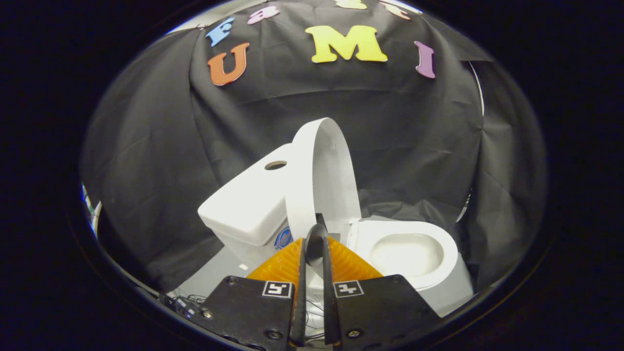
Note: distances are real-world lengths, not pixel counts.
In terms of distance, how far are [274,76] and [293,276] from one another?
3.096ft

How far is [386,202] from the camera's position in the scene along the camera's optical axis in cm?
108.7

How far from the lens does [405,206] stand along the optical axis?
40.55 inches

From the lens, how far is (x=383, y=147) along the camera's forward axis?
0.866 metres

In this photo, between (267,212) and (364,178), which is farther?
(364,178)

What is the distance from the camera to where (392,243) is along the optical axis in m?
0.474

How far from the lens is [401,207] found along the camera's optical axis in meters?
1.037

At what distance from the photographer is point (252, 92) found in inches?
28.56

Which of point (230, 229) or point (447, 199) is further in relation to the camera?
point (447, 199)

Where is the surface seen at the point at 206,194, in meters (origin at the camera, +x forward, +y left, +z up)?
(0.828, 0.711, -0.124)

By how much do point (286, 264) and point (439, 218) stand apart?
1250 mm

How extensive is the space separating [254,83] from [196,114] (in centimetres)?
44.1

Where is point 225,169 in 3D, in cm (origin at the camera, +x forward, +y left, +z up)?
(95.0, 62.1, 6.4)

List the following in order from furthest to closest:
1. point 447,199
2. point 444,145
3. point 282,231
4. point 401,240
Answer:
point 447,199 > point 444,145 > point 401,240 > point 282,231

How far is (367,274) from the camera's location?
0.079 m

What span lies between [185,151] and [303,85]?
804 mm

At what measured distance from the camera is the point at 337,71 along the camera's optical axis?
2.036 ft

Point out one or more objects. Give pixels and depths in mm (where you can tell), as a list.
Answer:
- tank (246,204): 175 mm
- bowl (409,253)
- toilet lid (317,180)
